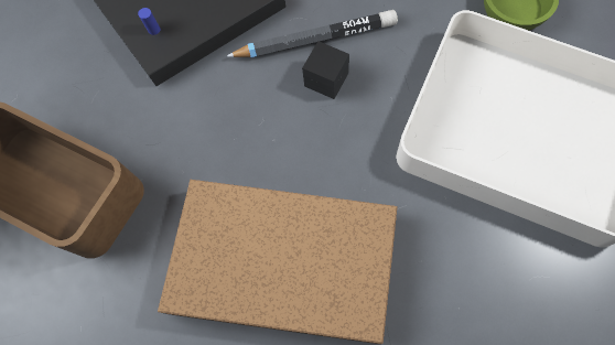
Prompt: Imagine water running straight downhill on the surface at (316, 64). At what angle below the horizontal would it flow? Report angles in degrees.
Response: 0

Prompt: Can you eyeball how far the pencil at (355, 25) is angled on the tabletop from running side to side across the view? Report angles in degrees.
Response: 14

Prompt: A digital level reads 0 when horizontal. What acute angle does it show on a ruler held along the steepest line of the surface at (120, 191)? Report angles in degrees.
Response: 90

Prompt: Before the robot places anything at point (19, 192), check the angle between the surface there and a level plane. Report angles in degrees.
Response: 0

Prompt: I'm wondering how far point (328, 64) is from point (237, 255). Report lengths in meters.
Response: 0.13

